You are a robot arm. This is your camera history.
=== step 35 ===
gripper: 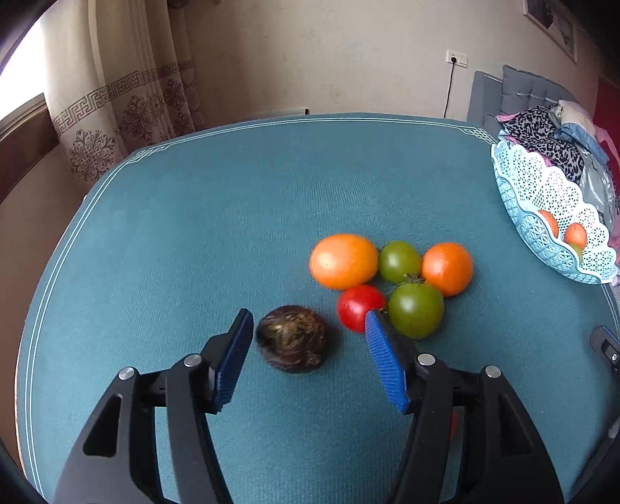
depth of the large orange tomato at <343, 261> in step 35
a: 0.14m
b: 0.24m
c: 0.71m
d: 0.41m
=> a
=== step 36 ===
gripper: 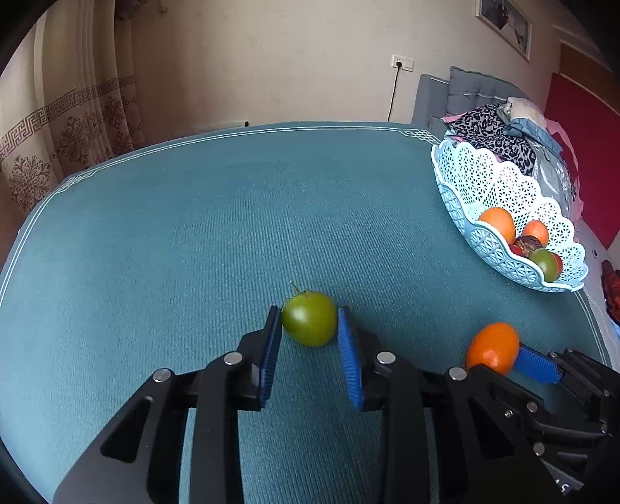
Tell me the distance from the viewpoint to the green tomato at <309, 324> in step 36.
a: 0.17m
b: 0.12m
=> b
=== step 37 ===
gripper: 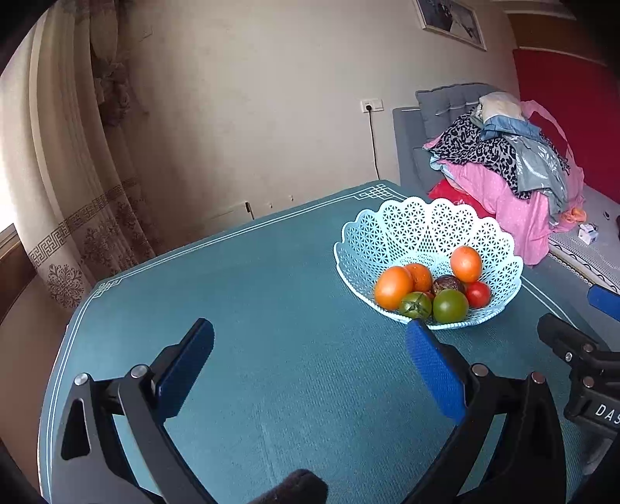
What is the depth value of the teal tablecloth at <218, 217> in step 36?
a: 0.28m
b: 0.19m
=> b
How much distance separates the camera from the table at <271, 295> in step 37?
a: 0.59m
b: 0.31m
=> b
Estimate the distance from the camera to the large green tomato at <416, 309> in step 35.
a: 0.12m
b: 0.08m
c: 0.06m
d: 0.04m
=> a
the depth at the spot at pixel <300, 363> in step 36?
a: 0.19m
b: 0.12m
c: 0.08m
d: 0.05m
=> b
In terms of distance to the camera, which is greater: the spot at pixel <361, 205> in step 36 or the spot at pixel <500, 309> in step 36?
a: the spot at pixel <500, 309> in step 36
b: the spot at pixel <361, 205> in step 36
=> b
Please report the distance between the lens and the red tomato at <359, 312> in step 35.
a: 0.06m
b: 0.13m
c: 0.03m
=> b
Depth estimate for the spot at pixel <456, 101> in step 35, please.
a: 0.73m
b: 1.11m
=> b
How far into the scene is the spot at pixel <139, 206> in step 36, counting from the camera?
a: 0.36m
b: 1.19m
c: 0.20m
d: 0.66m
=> c
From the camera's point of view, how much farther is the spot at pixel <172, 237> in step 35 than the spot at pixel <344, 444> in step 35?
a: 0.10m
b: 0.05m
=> a
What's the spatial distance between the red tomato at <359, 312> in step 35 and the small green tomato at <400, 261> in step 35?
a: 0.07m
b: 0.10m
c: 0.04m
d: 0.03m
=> c
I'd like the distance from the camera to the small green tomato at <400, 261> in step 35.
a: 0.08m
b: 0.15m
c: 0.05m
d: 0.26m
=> b
